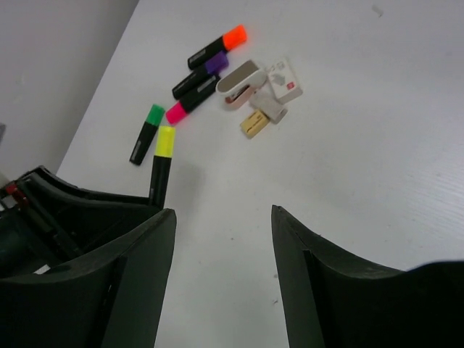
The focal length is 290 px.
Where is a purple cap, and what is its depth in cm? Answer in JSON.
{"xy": [218, 63], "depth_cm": 42.0}
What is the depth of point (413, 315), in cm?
3.8
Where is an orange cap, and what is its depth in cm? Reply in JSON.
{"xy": [235, 36], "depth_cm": 41.2}
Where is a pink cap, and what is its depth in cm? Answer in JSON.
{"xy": [175, 115], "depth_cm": 44.1}
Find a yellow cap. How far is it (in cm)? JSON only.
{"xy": [167, 133], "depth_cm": 29.8}
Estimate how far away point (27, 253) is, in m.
0.234
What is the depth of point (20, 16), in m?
0.520
